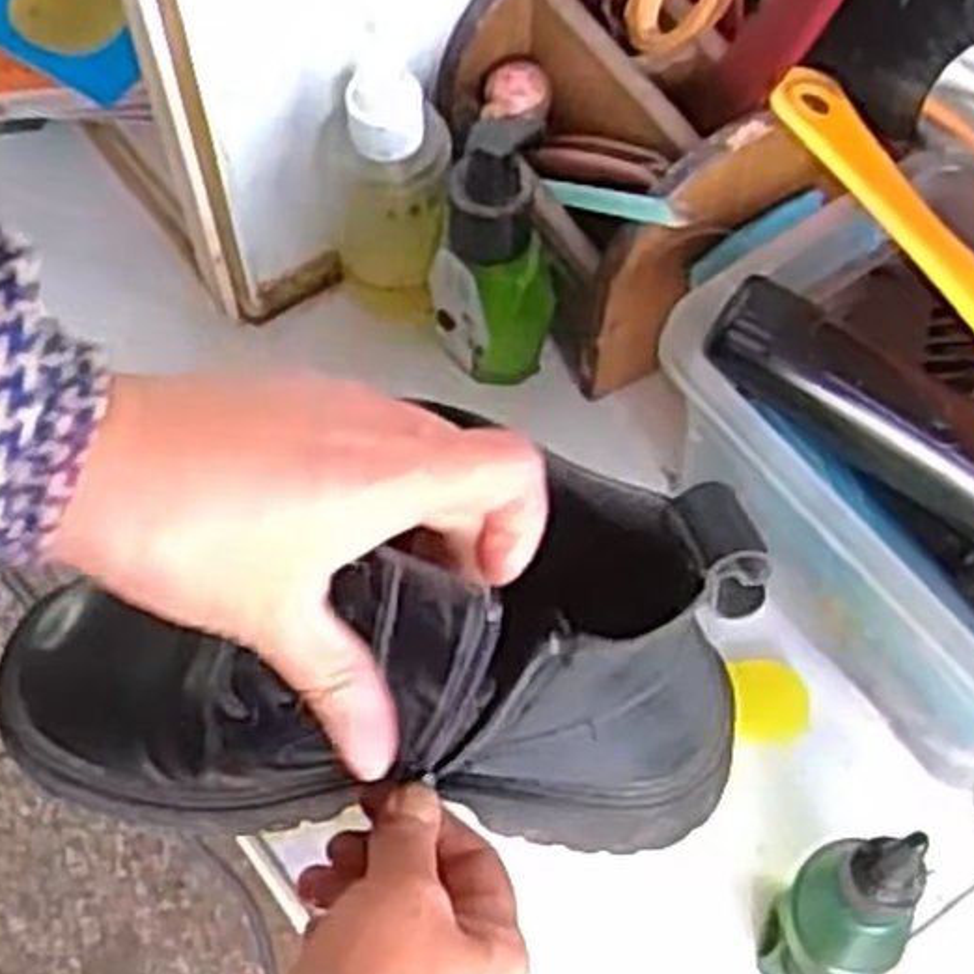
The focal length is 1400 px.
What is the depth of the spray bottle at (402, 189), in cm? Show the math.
Edges: (391, 36), (385, 311)
Real size ~ 10.3 cm
Size in pixels = sqrt((391 - 385)**2 + (311 - 36)**2) = 275 px
Distance = focal length * real size / size in pixels = 1400 * 10.3 / 275 = 52.4 cm
